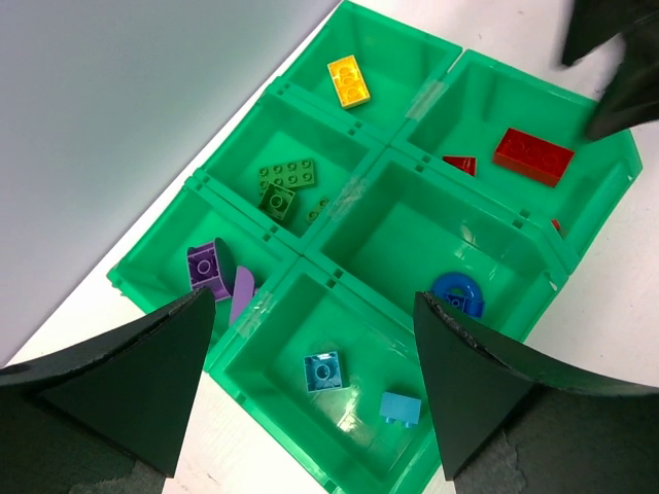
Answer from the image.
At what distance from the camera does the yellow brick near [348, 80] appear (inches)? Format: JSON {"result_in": 17.8}
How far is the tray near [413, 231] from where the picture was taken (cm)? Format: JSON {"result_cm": 39.9}
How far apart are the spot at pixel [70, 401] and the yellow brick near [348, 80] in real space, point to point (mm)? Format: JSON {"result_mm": 446}
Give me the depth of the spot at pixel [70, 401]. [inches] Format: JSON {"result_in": 2.7}
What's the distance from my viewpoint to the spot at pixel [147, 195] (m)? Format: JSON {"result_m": 0.472}
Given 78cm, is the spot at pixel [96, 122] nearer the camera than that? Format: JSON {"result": true}
